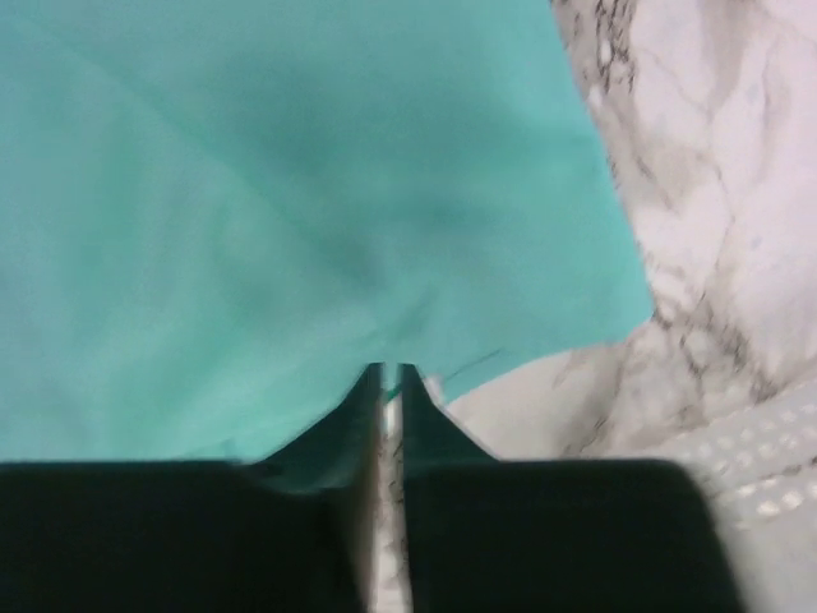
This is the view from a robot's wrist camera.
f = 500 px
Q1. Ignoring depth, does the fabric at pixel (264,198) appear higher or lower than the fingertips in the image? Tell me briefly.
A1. In the image, the fabric at pixel (264,198) appears higher than the fingertips.

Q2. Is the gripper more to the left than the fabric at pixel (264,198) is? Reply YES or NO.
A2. NO

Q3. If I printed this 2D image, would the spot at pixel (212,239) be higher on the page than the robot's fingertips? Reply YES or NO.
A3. YES.

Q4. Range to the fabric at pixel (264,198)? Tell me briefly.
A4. Around 16.0 cm.

